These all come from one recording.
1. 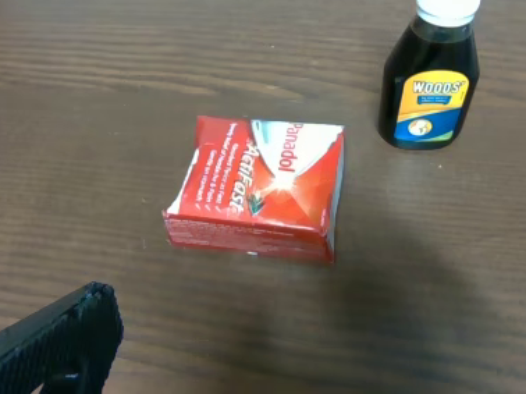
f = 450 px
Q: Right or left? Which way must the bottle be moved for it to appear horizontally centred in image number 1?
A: Left
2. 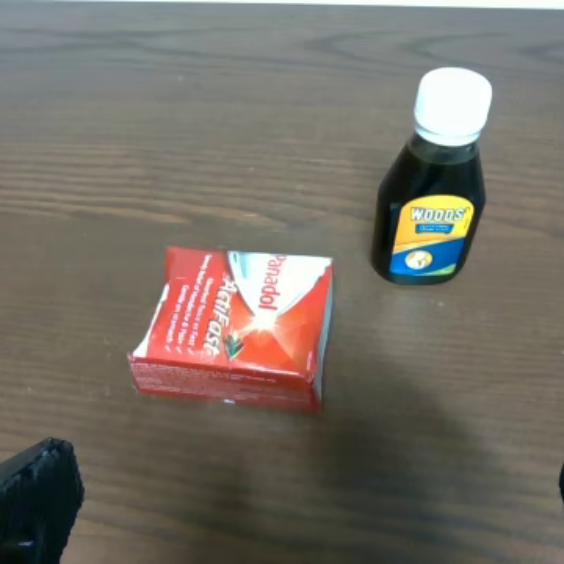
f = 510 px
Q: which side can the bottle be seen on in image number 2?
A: Right
